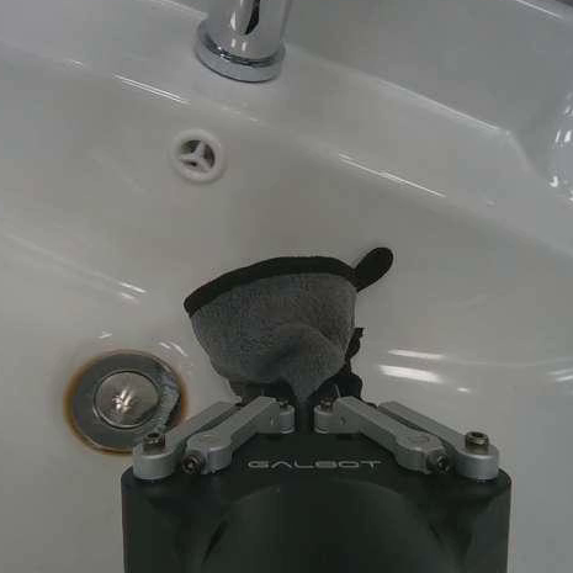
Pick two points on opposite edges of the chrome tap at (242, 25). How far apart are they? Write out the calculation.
Physical span ≈ 4.3 cm
Edge pixels: (203, 18), (283, 34)
Span in the image = √((283 - 203)² + (34 - 18)²) = 82 px
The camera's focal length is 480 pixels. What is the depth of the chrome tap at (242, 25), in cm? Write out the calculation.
Depth = focal length · physical span / span in the image = 480 · 4.3 / 82 = 25.2 cm
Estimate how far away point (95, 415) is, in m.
0.247
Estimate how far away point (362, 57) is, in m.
0.287
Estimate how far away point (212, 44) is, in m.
0.250
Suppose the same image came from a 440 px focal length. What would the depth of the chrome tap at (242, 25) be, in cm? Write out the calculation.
Depth = focal length · physical span / span in the image = 440 · 4.3 / 82 = 23.1 cm
